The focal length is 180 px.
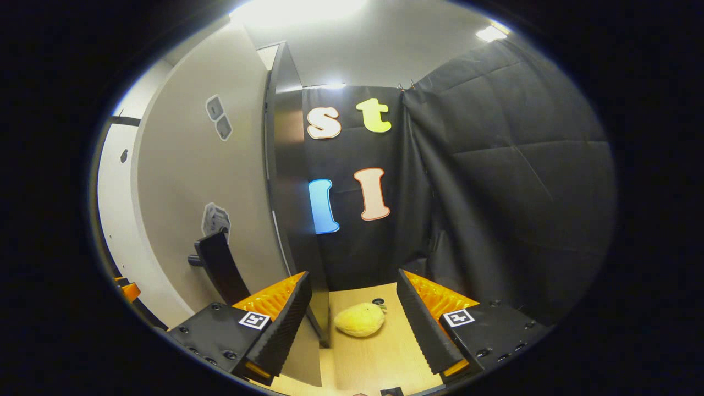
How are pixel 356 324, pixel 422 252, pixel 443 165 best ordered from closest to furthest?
pixel 356 324 → pixel 443 165 → pixel 422 252

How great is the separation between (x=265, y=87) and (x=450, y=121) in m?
0.760

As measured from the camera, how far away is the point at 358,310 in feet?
1.675

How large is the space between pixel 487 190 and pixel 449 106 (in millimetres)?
476

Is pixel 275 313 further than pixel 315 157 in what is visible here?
No

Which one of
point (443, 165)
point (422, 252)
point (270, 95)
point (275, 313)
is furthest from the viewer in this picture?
point (422, 252)

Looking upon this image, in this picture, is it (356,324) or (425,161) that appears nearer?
(356,324)

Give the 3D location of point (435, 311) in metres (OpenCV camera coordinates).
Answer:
(0.048, 0.072, 0.074)

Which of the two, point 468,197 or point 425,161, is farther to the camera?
point 425,161

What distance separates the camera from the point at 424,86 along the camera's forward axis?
2.429ft

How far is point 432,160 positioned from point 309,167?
63.7cm

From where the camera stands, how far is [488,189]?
0.512 metres

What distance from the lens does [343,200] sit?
88.5 cm

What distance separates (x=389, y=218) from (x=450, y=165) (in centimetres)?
46.4

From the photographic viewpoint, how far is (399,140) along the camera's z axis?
0.962 m

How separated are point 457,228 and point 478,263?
21.1cm

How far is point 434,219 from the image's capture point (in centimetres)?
89.7

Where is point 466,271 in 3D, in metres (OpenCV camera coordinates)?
(0.523, 0.366, 0.622)

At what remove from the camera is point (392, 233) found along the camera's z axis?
96.8 centimetres

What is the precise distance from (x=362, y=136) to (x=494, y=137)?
67.9 cm

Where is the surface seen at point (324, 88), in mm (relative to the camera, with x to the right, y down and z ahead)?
(-174, -798, 855)

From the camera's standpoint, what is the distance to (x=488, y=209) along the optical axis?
53.1cm

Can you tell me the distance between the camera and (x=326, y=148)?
85.7 cm
